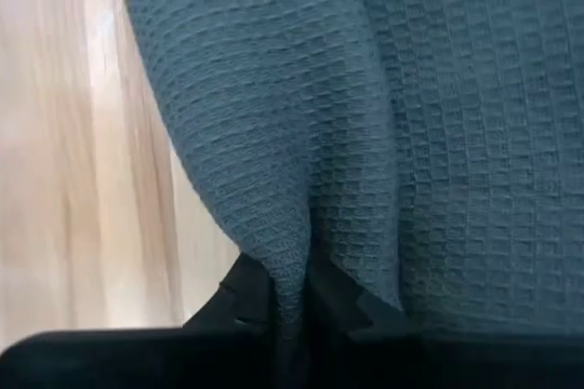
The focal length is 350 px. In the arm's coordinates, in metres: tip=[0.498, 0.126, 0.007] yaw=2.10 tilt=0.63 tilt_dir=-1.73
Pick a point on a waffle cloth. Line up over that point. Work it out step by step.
Waffle cloth: at (279, 254)
Where the gripper would land: (291, 254)
Error right in the picture ~ 0.007 m (measured parallel to the ground, though from here the point appears left of the landing spot)
Error up in the picture ~ 0.005 m
Picture right, in the arm's axes = (cos(yaw), sin(yaw)) = (cos(2.10), sin(2.10)) = (-0.505, 0.863)
Picture up, in the arm's axes = (-sin(yaw), cos(yaw)) = (-0.863, -0.505)
Move = error right * picture right + error up * picture up = 0.007 * (-0.505, 0.863) + 0.005 * (-0.863, -0.505) = (-0.008, 0.004) m
Target = tip + move = (0.498, 0.126) + (-0.008, 0.004) = (0.490, 0.130) m
Length of the move = sqrt((-0.008)**2 + 0.004**2) = 0.009 m
Lined up before the move (within 0.02 m)? 0.009 < 0.02, so yes
